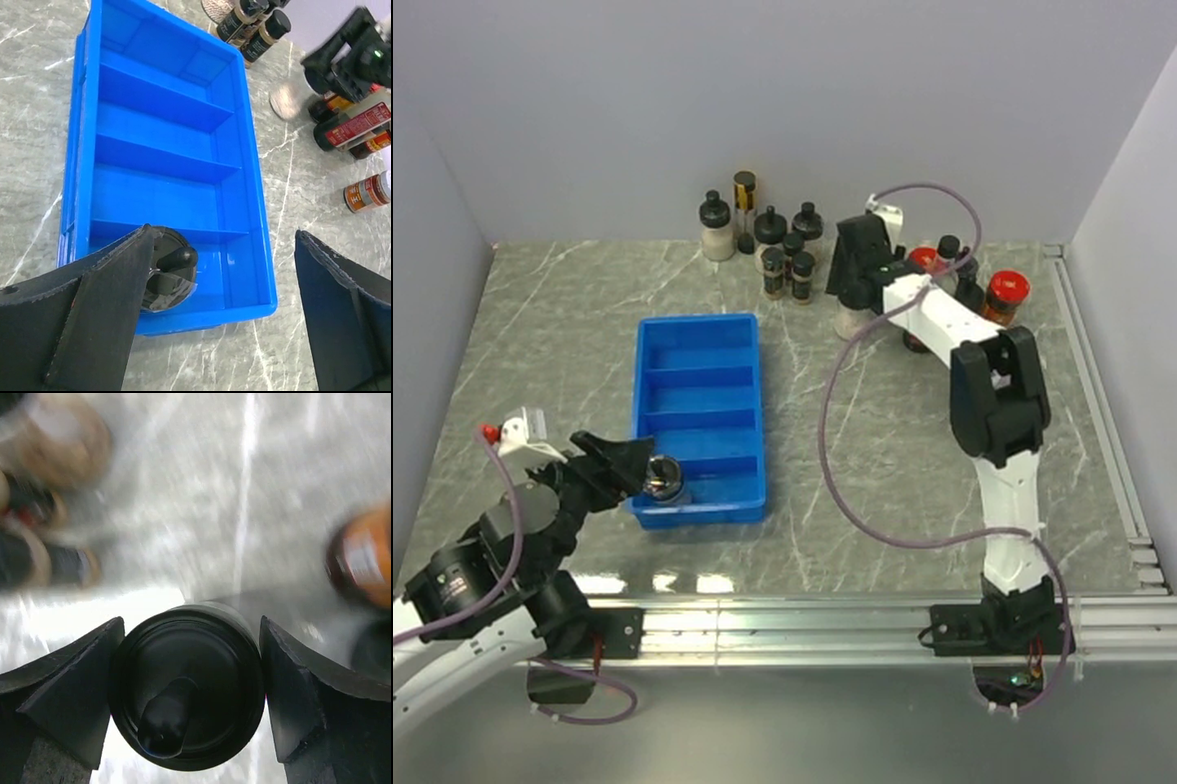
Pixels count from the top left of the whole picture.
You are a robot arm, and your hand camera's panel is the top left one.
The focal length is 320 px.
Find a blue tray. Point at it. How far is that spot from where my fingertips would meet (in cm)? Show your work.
Where the fingertips would meet: at (223, 235), depth ≈ 14.9 cm
Blue tray: at (253, 203), depth ≈ 37.2 cm
Ahead = object depth - fingertip depth = 37.2 - 14.9 = 22.3 cm
Right of the fingertips ≈ 2.7 cm
Down from the fingertips ≈ -1.1 cm
Straight-line distance = sqrt(ahead^2 + right^2 + down^2) = sqrt(22.3^2 + 2.7^2 + (-1.1)^2) = 22.5 cm
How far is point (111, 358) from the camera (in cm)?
10.2
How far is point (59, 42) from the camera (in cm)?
36.7
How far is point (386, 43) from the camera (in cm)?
45.5
